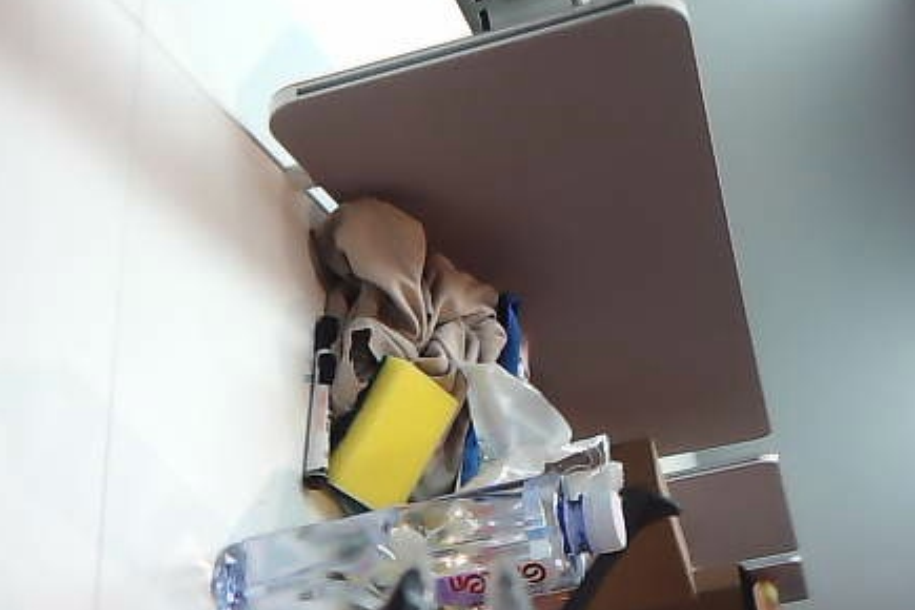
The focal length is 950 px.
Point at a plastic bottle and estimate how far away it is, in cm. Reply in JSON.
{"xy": [306, 581], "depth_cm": 54.4}
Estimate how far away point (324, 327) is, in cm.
76.1
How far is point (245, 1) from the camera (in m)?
0.780
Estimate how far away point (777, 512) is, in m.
2.173
